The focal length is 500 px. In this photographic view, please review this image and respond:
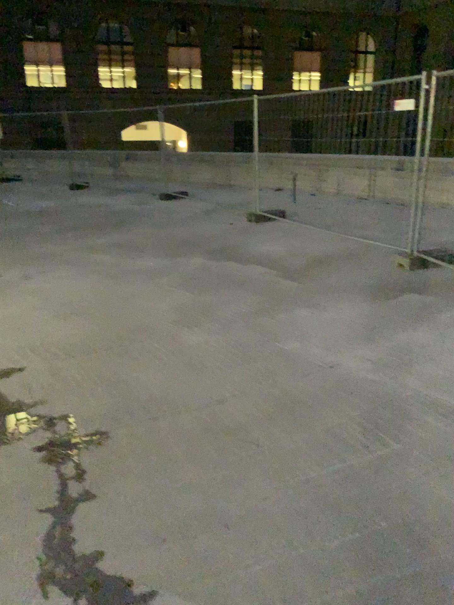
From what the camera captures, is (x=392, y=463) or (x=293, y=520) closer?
(x=293, y=520)

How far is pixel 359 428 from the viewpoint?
2.60 metres

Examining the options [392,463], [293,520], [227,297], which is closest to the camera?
[293,520]

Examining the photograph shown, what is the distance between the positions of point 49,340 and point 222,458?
1980 mm

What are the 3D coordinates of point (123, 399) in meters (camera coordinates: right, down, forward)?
(-0.60, 0.60, 2.91)

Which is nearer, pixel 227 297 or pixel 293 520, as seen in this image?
pixel 293 520

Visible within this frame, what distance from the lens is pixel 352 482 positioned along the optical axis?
219 centimetres

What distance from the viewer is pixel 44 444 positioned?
249 cm

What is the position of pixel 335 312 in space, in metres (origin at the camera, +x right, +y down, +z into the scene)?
(0.94, 0.14, 4.32)

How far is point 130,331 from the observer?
154 inches

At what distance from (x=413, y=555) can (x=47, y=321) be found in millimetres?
3282

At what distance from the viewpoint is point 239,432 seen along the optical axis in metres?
2.58

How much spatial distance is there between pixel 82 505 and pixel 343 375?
69.7 inches

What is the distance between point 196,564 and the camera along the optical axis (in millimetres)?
1785

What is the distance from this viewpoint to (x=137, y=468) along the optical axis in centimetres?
231

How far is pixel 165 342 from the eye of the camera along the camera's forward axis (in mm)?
3693

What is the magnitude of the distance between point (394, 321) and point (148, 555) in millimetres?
2884

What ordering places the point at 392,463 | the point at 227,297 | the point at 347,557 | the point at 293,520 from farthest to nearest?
the point at 227,297
the point at 392,463
the point at 293,520
the point at 347,557

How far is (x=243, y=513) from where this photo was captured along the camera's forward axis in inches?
79.6

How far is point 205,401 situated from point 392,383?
3.79 ft

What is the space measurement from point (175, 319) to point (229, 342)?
66 centimetres

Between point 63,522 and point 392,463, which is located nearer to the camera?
point 63,522

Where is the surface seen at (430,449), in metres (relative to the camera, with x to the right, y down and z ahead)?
(0.98, 0.74, 2.42)
